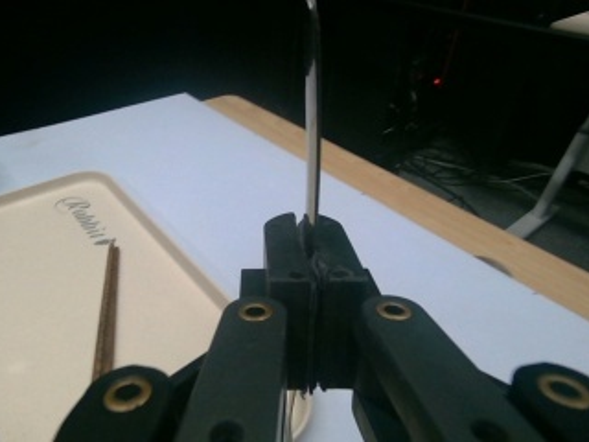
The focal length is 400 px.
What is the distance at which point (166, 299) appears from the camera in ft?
1.068

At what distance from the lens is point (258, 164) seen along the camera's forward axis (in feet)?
1.695

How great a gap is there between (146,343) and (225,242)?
0.131m

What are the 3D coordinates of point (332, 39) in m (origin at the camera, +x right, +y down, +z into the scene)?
(0.147, -0.722, 1.603)

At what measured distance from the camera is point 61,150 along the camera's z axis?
511 mm

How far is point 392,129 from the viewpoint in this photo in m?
1.802

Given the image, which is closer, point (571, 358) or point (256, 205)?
point (571, 358)

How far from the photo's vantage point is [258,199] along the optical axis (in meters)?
0.455

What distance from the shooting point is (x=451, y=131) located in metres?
1.934

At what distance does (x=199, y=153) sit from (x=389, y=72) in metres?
1.264

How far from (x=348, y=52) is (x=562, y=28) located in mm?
720

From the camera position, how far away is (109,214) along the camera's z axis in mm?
407

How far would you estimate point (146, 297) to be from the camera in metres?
0.326

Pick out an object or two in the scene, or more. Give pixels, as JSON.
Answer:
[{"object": "thin spoon", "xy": [313, 118]}]

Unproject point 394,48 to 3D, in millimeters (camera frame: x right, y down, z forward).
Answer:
(374, -648, 1531)

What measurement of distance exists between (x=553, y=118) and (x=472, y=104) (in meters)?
0.303

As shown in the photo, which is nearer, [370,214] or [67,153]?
[370,214]

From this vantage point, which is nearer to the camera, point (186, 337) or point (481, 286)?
point (186, 337)
